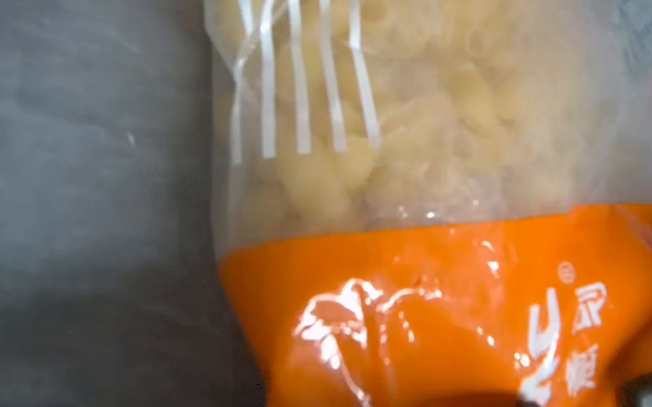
- I'd like the distance from the camera to point (17, 67). Give it in cm.
= 8.8
- How far off is point (308, 54) from whoever took this picture, in cm?
= 8.7
- Point (540, 64) is how far from the camera, in cm?
= 10.6
- Estimate the camera's range to point (6, 74). Give it in cm.
= 8.7
